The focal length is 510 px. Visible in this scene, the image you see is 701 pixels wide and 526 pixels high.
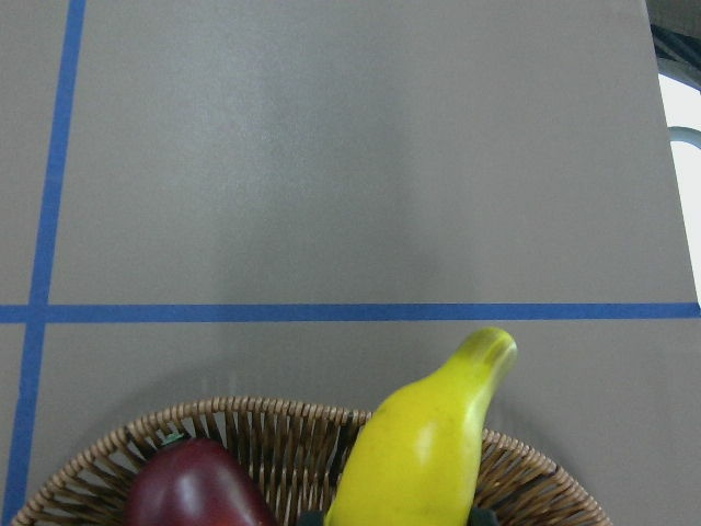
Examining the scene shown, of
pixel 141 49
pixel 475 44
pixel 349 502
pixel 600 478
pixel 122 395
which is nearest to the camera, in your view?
pixel 349 502

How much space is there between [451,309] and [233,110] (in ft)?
0.602

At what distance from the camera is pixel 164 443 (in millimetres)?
231

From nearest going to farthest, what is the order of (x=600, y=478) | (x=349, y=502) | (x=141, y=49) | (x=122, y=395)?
(x=349, y=502) → (x=122, y=395) → (x=600, y=478) → (x=141, y=49)

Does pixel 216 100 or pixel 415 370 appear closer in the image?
pixel 415 370

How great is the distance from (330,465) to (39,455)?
0.495ft

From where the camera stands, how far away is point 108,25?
12.56 inches

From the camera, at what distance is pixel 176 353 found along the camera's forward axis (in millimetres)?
281

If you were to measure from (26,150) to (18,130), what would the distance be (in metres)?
0.014

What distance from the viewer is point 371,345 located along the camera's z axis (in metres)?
0.296

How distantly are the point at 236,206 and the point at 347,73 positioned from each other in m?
0.116

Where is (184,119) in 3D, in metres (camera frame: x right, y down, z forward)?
(-0.102, -0.087, 0.312)

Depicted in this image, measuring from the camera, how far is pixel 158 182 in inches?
11.84

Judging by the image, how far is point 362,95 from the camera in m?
0.331

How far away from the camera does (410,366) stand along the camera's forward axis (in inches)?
11.66

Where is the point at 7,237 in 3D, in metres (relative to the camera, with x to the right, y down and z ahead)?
(-0.193, -0.014, 0.283)

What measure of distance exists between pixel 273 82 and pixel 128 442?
0.225m

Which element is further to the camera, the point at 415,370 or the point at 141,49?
the point at 141,49

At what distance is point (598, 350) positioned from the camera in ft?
1.026

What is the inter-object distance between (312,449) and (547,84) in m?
0.285

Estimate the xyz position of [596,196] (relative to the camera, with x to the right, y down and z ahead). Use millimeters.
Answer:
(164, -43, 337)

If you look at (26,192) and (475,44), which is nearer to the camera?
(26,192)

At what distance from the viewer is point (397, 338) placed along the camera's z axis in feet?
0.980
